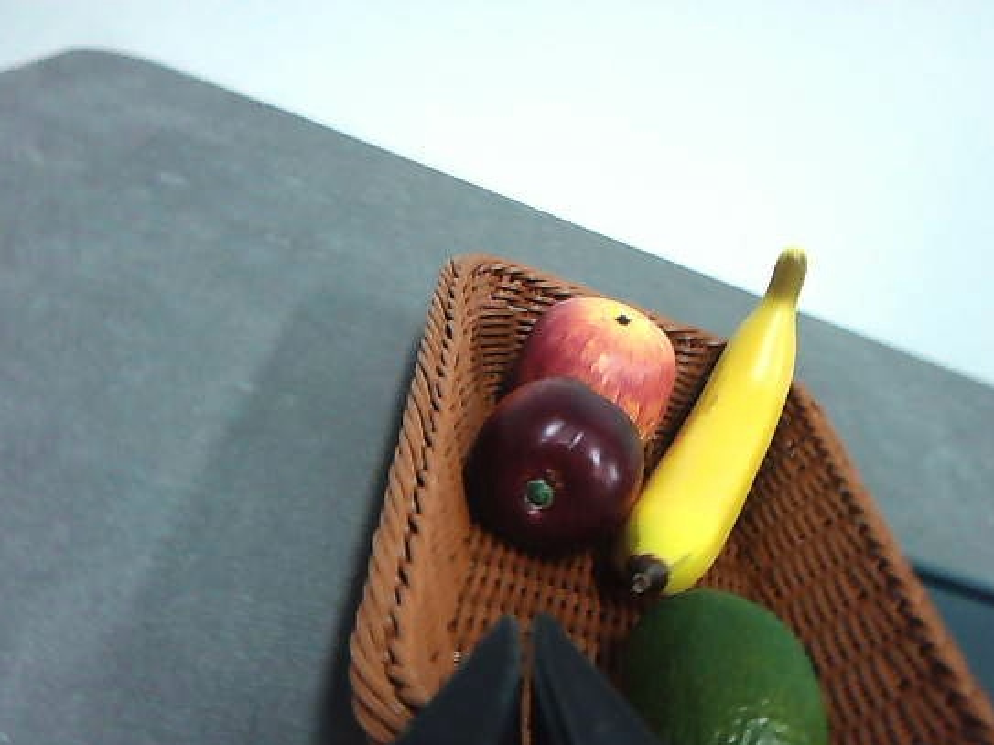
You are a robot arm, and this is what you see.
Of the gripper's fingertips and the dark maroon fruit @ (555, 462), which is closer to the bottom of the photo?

The gripper's fingertips

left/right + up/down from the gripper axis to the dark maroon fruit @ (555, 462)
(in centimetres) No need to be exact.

1 cm to the right, then 4 cm down

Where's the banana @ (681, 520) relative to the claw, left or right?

Right

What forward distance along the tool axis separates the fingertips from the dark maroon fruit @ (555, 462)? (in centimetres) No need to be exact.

Approx. 16 cm

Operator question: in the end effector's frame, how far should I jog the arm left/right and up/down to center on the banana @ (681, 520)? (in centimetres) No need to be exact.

6 cm to the right, then 6 cm down

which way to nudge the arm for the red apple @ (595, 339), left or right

Right

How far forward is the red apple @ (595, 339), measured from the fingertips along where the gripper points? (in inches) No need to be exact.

Approx. 9 in

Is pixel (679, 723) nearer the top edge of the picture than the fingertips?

No

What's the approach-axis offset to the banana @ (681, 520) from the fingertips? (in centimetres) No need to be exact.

Approx. 17 cm

